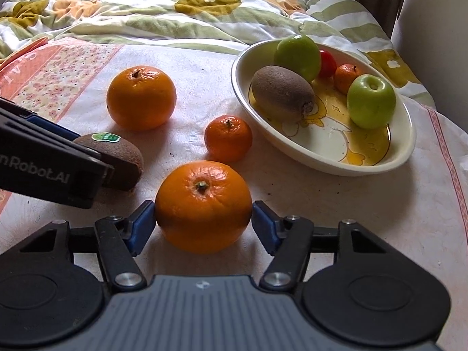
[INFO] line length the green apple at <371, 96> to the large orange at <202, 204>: 7 inches
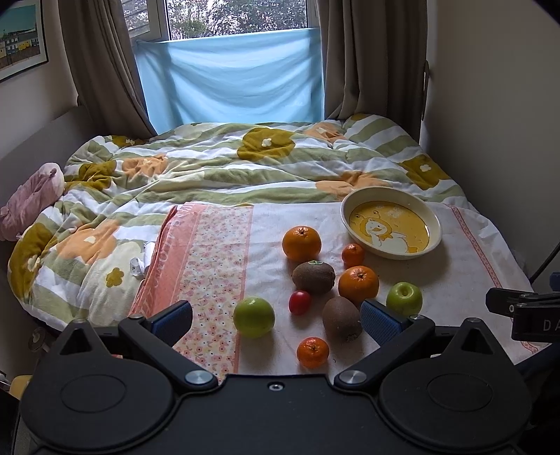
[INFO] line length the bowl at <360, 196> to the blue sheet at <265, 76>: 51 inches
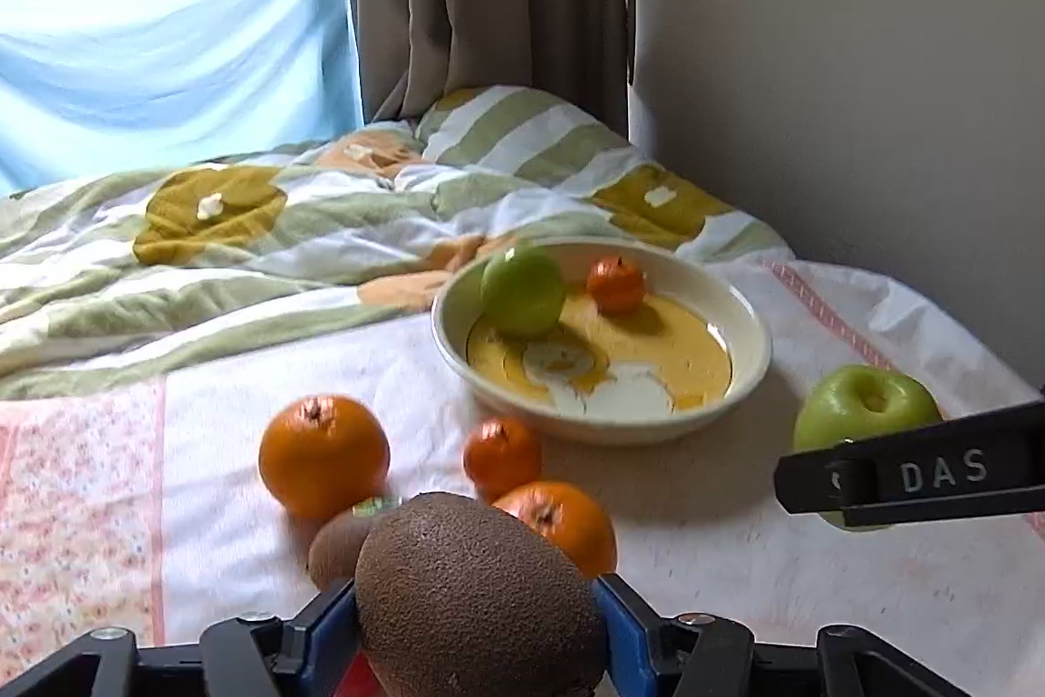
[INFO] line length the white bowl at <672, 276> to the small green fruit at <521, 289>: 5 inches
